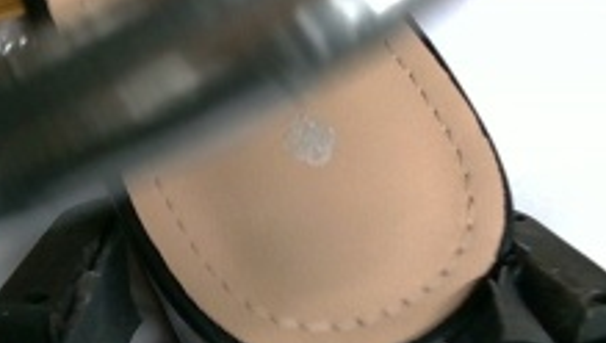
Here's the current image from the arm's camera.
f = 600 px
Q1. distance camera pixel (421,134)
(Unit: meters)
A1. Around 0.092 m.

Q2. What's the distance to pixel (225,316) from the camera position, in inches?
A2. About 3.0 in.

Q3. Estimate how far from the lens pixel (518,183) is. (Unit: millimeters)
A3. Maybe 149 mm.

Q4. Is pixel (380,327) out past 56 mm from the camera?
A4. Yep.

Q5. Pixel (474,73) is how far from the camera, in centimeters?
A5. I'd say 15.7 cm.

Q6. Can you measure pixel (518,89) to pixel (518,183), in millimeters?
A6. 25 mm

